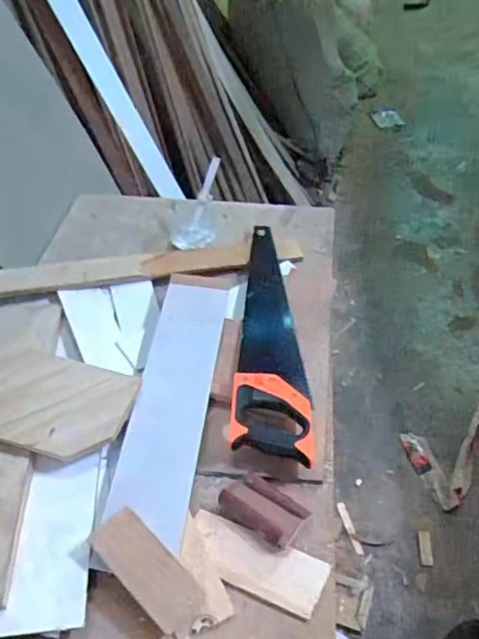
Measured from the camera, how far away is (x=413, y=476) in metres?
1.602

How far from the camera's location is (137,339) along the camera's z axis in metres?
0.892

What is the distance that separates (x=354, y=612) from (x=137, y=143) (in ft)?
4.209

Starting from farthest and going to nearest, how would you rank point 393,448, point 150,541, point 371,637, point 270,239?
point 393,448 > point 371,637 > point 270,239 > point 150,541

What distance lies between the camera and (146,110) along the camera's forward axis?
1381mm

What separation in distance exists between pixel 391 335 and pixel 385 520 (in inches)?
28.07

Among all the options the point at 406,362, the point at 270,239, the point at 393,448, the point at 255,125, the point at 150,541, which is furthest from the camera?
the point at 255,125

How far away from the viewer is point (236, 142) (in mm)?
1706

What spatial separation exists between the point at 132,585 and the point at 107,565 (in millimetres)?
37

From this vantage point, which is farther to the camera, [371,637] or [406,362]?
[406,362]

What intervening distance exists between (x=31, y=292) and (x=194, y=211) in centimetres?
33.2

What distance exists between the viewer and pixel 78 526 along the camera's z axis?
68.8cm

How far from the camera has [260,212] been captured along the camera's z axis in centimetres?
111.9

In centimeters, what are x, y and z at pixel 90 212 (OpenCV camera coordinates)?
(-28.6, -20.4, 110.3)

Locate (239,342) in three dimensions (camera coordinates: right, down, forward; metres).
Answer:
(0.001, 0.038, 0.877)

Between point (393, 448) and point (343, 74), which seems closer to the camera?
point (393, 448)

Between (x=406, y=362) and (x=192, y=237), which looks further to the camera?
(x=406, y=362)

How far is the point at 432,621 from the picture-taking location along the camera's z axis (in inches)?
51.31

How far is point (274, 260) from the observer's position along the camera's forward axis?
1038mm

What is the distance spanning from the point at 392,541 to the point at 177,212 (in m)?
1.051

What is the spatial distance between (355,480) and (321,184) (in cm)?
154.3

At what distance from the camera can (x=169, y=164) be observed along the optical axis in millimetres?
1512

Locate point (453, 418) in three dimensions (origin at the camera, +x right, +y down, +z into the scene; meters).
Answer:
(0.713, 0.328, 1.775)
